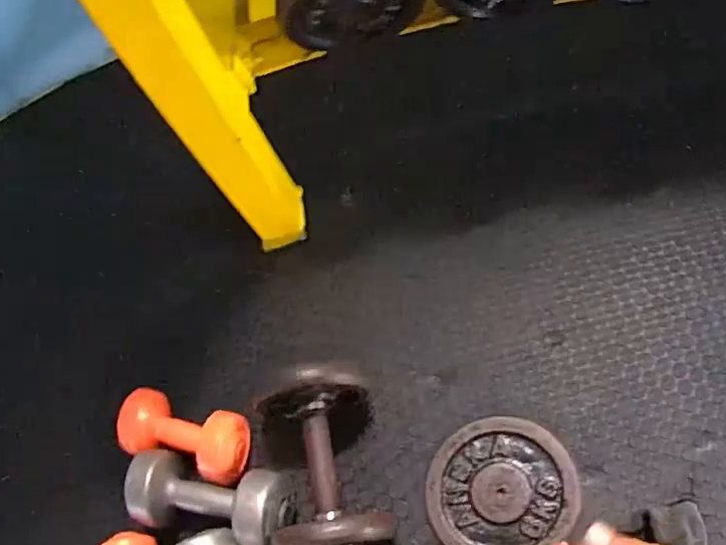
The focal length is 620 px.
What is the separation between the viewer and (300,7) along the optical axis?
59.9 centimetres

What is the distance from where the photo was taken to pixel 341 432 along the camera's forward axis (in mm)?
728

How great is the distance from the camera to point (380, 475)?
714mm

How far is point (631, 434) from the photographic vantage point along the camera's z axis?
2.111 ft

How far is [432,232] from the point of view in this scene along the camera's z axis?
81.5 centimetres

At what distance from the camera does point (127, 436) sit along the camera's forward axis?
718 mm

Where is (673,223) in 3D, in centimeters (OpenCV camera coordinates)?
(39.6, -7.2, 73.1)

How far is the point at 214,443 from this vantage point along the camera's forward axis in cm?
69.1

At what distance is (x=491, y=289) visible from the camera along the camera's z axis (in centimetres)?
76.6

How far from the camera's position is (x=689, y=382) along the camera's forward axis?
2.141 feet
